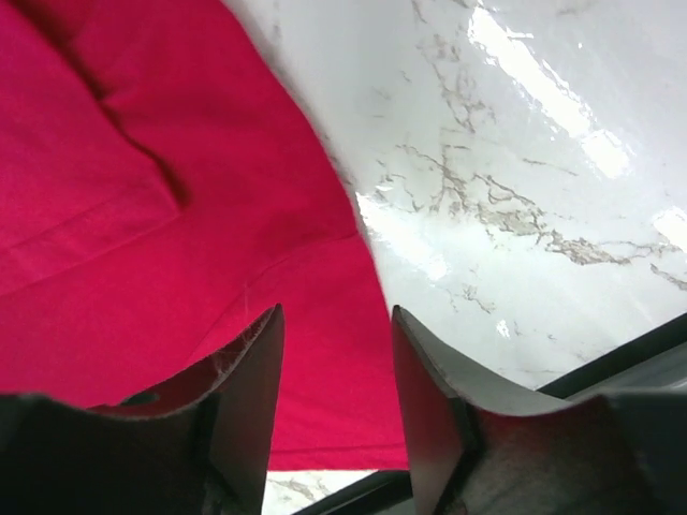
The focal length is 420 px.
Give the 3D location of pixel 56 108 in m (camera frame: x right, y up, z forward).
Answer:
(-0.116, 0.061, 0.169)

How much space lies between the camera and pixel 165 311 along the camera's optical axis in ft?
0.760

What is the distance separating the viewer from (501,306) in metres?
0.197

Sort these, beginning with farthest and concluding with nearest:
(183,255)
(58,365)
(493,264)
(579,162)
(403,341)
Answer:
(58,365), (183,255), (493,264), (579,162), (403,341)

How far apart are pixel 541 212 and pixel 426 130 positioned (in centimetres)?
5.8

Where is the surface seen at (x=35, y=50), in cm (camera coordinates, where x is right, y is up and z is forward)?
(-11.5, 7.8, 15.6)

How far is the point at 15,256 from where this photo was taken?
0.728 feet

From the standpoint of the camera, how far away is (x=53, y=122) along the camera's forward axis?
17.3 centimetres

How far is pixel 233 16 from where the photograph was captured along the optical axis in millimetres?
144

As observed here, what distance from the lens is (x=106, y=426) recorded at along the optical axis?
4.3 centimetres

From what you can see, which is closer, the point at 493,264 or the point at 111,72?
the point at 111,72

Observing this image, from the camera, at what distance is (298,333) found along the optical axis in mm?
224

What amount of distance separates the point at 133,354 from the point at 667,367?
0.291 m

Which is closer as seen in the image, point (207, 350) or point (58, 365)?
point (207, 350)

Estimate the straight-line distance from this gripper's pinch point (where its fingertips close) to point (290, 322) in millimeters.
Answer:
77

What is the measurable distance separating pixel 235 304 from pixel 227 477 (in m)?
0.149

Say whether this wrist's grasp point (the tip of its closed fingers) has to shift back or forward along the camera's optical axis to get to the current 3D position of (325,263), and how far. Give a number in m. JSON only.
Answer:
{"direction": "forward", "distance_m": 0.048}

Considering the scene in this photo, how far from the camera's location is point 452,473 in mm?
68

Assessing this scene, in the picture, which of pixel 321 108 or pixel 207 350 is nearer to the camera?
pixel 321 108

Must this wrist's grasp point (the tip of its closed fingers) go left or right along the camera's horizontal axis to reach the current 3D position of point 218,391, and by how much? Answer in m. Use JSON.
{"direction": "left", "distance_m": 0.021}

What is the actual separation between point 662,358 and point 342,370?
0.158m

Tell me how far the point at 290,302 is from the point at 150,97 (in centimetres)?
11.0

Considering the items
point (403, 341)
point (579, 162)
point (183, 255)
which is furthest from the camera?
point (183, 255)

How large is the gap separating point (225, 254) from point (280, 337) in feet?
0.252

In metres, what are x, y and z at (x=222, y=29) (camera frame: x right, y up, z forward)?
(-0.042, 0.081, 0.146)

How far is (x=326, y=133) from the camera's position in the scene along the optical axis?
0.166m

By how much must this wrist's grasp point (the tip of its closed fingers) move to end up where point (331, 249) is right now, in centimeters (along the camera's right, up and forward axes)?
(-0.3, 2.5, 4.3)
